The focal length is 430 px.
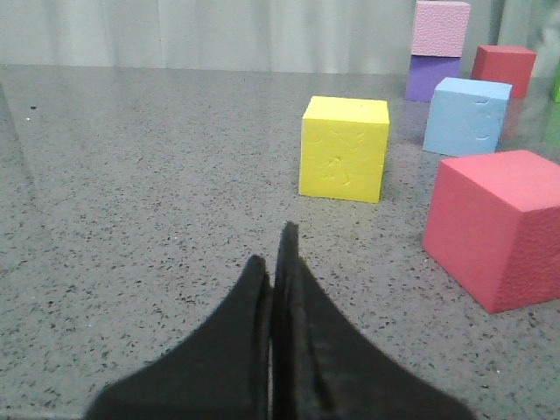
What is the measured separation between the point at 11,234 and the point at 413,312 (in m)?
0.24

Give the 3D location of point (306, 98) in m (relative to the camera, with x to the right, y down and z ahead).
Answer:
(0.035, -0.124, 0.579)

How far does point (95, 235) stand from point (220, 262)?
0.09 metres

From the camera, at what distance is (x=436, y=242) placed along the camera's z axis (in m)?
0.25

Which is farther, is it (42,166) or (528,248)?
(42,166)

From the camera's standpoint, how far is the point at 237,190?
33.4cm

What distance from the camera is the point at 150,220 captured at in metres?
0.29

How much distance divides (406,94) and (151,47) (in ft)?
1.40

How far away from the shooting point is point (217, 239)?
0.27 m

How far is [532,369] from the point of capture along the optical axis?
18.6 cm

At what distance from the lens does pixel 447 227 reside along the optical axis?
0.788ft

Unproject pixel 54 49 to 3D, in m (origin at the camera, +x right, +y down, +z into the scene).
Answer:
(-0.381, -0.238, 0.730)

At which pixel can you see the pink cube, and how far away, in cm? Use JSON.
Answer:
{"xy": [503, 227], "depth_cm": 20.2}

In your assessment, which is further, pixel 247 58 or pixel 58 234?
pixel 247 58

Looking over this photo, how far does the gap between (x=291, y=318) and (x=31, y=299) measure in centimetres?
18.8

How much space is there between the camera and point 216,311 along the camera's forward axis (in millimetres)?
88

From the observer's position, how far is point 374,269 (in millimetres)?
247

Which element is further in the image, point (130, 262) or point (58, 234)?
point (58, 234)
